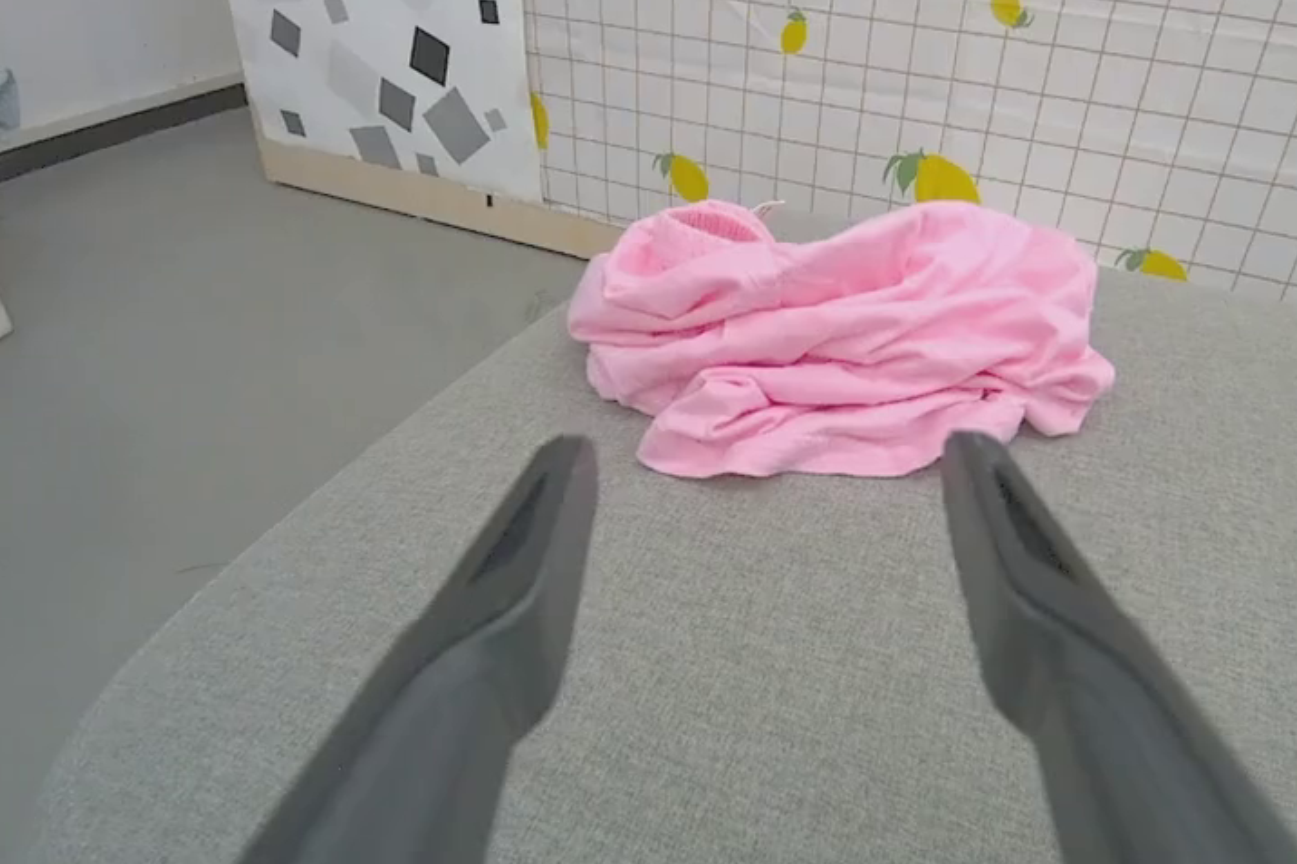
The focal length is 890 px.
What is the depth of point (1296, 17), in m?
0.80
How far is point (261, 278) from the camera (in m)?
1.23
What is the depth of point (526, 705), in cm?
8.6
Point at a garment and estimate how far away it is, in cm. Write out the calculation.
Location: (814, 355)
Edge pixels: (575, 338), (1087, 338)
Apparent size = 1087 - 575 = 512 px
Physical size ≈ 20.6 cm
Depth = focal length · physical size / apparent size = 890 · 20.6 / 512 = 35.8 cm
